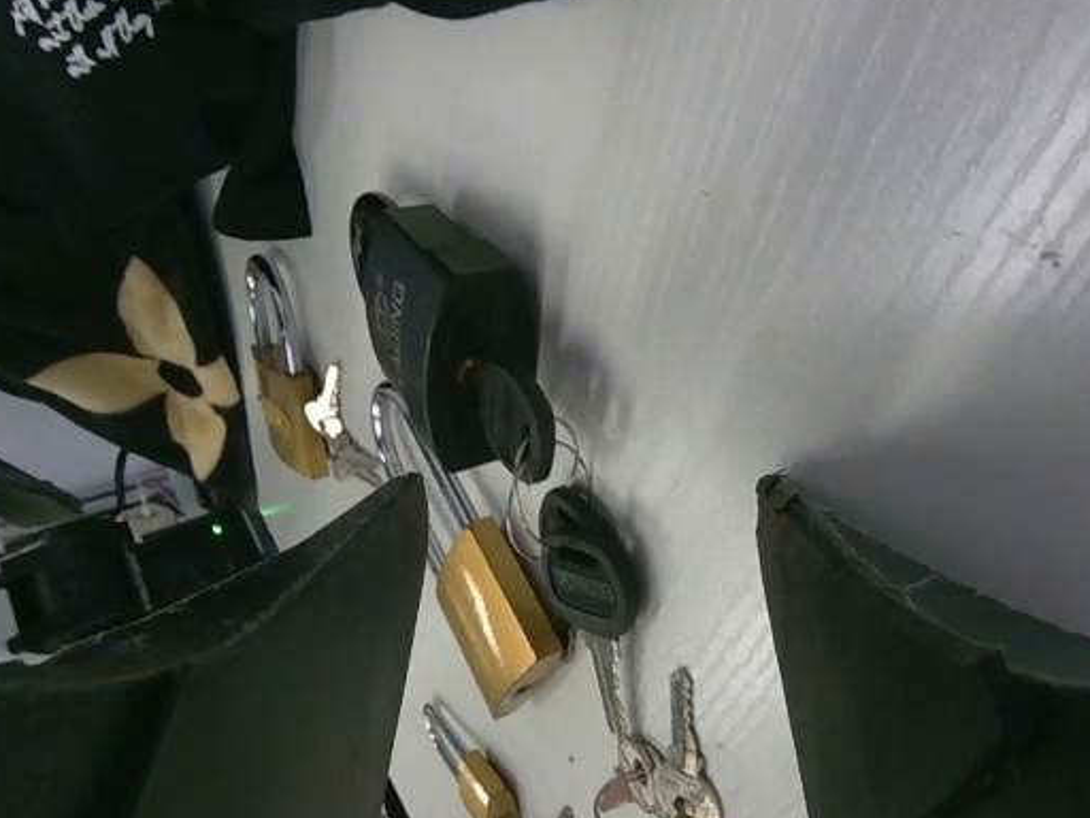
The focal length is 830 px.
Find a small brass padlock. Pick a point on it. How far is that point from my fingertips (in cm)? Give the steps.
Where the fingertips would meet: pixel (592, 491), depth ≈ 14.9 cm
Small brass padlock: pixel (288, 382), depth ≈ 36.5 cm
Forward = object depth − fingertip depth = 36.5 − 14.9 = 21.6 cm
Right of the fingertips ≈ -13.6 cm
Down from the fingertips ≈ -2.3 cm
Total distance = √(forward² + right² + down²) = √(21.6² + (-13.6)² + (-2.3)²) = 25.6 cm
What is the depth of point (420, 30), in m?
0.215
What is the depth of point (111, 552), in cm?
57.9
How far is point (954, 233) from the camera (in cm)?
11.1
